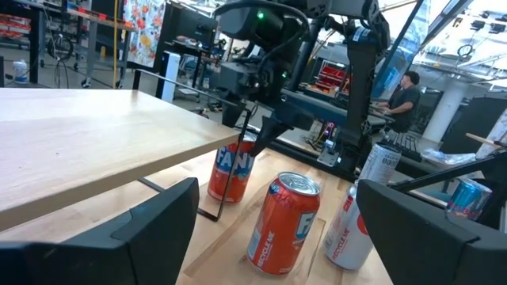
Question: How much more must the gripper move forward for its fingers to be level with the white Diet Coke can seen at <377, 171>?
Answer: 27.9 cm.

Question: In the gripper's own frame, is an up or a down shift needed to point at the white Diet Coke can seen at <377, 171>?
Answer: Down.

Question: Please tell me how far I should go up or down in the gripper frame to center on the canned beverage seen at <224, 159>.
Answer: Down: 11.3 cm.

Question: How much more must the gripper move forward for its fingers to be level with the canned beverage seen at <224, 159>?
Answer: 29.7 cm.

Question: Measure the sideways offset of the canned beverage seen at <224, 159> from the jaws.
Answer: Left: 6.3 cm.

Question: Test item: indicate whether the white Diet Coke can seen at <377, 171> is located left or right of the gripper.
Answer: Right.

